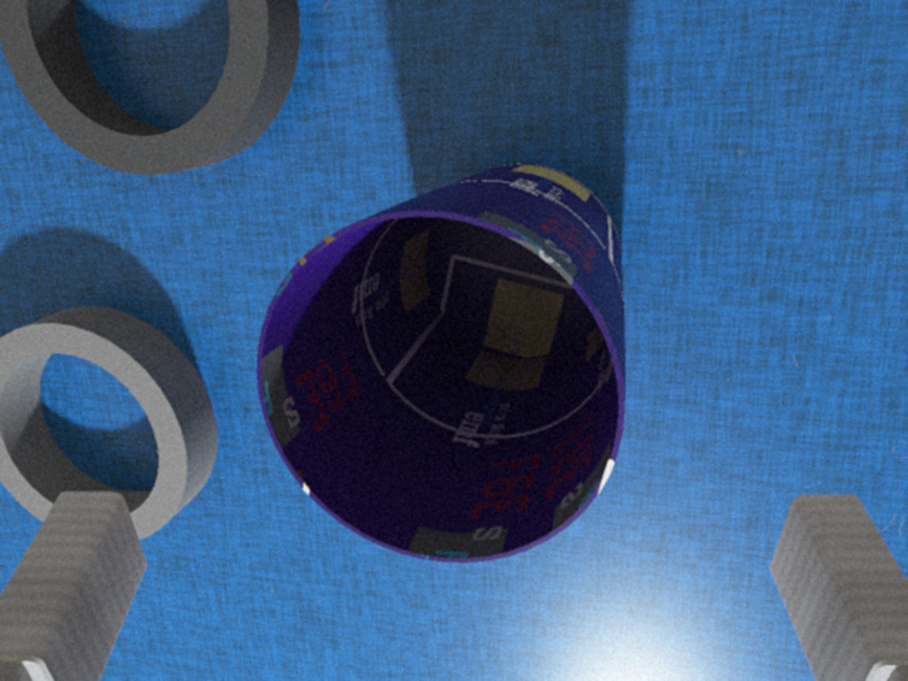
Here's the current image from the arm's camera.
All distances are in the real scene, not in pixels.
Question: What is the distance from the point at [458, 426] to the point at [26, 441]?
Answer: 0.221 metres

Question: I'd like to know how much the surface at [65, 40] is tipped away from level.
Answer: 90°

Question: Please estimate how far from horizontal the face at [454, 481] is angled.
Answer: 88°

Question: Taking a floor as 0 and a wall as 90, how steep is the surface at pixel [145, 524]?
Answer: 0°

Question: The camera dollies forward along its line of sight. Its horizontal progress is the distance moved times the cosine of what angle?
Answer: 67°

